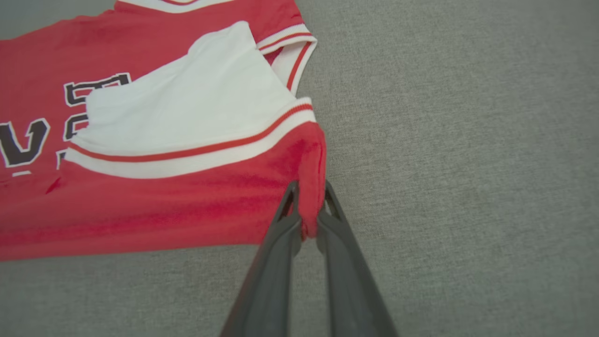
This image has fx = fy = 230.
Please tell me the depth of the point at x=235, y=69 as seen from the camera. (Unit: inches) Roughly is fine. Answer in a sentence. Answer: The point at x=235, y=69 appears at a camera distance of 6 in.
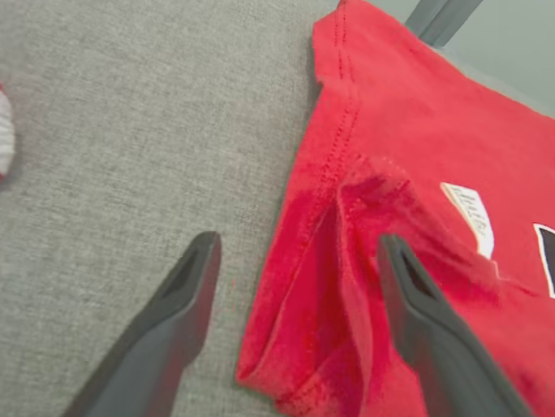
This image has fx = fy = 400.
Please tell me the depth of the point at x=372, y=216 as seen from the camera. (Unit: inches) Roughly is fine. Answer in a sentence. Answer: The point at x=372, y=216 appears at a camera distance of 6 in.
